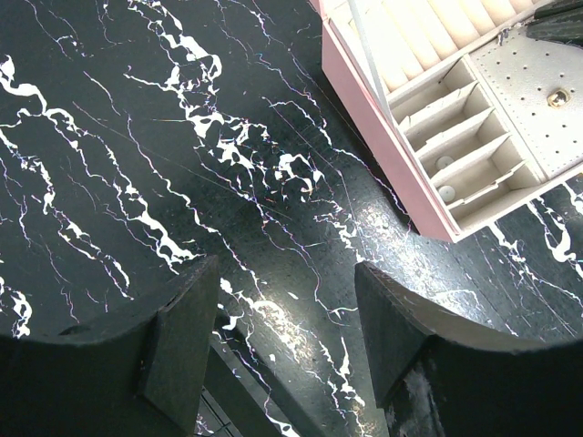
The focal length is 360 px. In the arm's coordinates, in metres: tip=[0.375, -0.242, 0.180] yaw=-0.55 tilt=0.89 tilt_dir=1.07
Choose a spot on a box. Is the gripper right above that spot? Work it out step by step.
Box: pixel (488, 104)
Where the gripper would land: (301, 247)
Gap right in the picture ~ 0.123 m
Gap up in the picture ~ 0.099 m
Picture right, in the arm's axes = (cos(yaw), sin(yaw)) = (cos(-0.55), sin(-0.55)) = (0.853, -0.523)
Picture up, in the arm's axes = (-sin(yaw), cos(yaw)) = (0.523, 0.853)
Move = gap right * picture right + gap up * picture up = 0.123 * (0.853, -0.523) + 0.099 * (0.523, 0.853) = (0.157, 0.020) m
Target = tip + move = (0.375, -0.242) + (0.157, 0.020) = (0.532, -0.222) m
Distance to move = sqrt(0.157**2 + 0.020**2) = 0.158 m
Lined up (within 0.02 m)? 0.158 >= 0.02, so no
